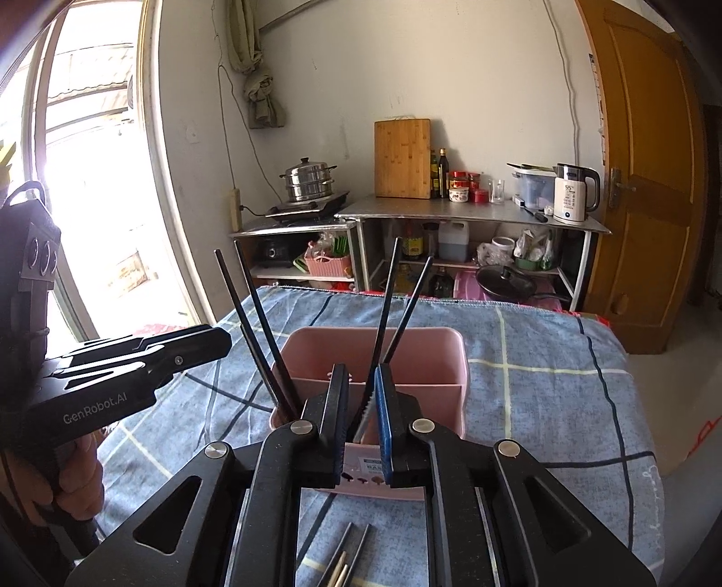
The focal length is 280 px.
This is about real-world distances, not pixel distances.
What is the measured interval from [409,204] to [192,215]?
1050mm

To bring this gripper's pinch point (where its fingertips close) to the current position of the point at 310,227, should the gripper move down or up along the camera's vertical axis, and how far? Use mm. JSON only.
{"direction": "up", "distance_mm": 371}

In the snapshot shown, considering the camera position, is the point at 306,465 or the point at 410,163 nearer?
the point at 306,465

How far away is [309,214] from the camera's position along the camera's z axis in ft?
4.004

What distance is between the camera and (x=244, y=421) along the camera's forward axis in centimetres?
31.4

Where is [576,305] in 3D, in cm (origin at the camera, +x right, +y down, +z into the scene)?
(98.1, 1.2, 97.1)

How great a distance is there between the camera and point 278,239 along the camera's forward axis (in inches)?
57.14

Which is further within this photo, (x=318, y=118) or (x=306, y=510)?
(x=318, y=118)

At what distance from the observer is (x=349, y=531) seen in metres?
0.190

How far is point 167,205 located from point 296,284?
883 millimetres

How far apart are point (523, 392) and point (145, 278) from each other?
14.228 feet

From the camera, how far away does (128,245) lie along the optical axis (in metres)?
2.708

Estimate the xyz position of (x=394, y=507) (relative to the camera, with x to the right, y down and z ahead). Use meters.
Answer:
(0.033, 0.192, 0.209)

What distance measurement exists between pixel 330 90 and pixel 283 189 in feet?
2.372

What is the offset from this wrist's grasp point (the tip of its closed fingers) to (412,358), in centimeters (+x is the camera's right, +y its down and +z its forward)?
(4.5, 1.2, 10.6)

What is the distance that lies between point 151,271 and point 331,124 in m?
3.177

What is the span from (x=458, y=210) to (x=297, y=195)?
773 millimetres

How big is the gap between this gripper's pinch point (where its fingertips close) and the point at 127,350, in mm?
152

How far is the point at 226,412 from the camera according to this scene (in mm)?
329

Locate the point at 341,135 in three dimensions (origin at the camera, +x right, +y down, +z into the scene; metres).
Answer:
(-0.099, -0.955, 1.372)

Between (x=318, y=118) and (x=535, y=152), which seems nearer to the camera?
(x=535, y=152)

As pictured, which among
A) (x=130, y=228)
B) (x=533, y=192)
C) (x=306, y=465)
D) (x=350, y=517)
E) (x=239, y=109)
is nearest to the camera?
(x=306, y=465)

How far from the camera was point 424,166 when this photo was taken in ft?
4.143

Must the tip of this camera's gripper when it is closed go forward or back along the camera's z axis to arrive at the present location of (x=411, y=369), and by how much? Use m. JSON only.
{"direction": "forward", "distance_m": 0.110}

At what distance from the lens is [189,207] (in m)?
1.103

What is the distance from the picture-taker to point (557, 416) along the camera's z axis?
0.249m

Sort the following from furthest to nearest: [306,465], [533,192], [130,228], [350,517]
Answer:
1. [130,228]
2. [533,192]
3. [350,517]
4. [306,465]
